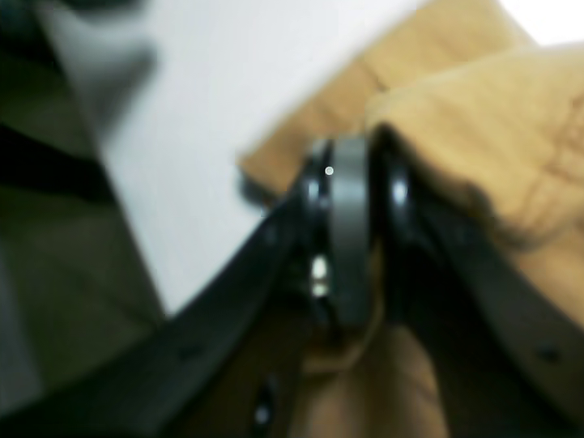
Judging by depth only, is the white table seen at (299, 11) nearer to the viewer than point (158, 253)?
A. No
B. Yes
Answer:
B
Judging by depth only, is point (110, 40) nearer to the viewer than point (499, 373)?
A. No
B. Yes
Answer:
A
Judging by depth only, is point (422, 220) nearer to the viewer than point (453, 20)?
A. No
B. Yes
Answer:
B
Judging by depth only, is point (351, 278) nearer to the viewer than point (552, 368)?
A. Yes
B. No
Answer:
B
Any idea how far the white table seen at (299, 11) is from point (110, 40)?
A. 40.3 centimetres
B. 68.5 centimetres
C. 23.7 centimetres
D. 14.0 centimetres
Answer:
D
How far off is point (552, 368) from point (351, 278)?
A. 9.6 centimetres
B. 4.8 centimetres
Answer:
B
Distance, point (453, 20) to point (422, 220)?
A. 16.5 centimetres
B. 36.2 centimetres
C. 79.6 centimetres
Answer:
A
